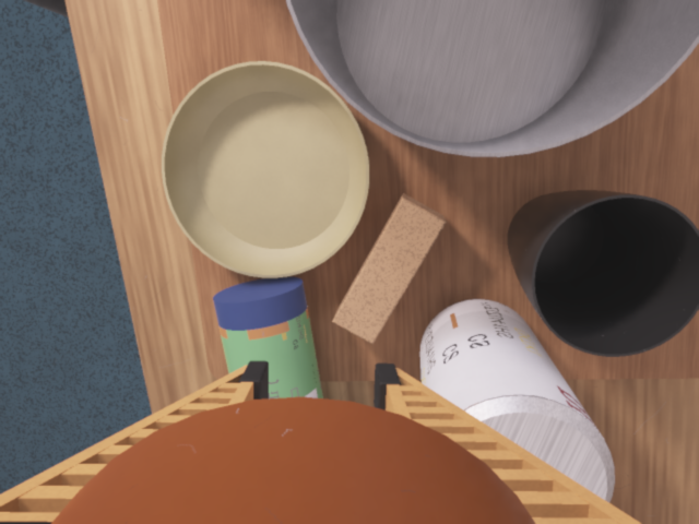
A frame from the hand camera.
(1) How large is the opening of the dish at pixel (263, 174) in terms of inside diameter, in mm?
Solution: 111 millimetres.
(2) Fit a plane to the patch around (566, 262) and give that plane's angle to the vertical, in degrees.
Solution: 90 degrees.
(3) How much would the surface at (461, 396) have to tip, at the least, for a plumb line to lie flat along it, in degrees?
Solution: 0 degrees.
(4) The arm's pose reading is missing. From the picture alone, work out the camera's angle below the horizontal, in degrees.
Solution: 75 degrees.
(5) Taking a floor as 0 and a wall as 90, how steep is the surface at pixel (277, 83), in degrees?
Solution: 39 degrees.
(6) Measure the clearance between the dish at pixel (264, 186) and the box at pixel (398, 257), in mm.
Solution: 14 millimetres.
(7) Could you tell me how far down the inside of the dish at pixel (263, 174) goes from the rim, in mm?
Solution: 19 millimetres.
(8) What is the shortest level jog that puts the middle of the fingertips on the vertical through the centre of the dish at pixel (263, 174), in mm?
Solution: 78 millimetres.
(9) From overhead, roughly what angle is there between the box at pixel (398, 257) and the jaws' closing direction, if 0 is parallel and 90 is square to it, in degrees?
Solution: 63 degrees.
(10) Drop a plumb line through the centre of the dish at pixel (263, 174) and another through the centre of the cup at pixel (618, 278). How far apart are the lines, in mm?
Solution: 161 millimetres.
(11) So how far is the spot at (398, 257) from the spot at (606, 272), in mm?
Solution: 107 millimetres.
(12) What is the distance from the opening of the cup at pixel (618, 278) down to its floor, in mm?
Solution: 83 millimetres.
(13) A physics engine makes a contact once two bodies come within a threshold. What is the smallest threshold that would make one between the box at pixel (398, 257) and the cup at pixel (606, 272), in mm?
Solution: 33 millimetres.
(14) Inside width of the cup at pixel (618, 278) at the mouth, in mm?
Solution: 61 millimetres.
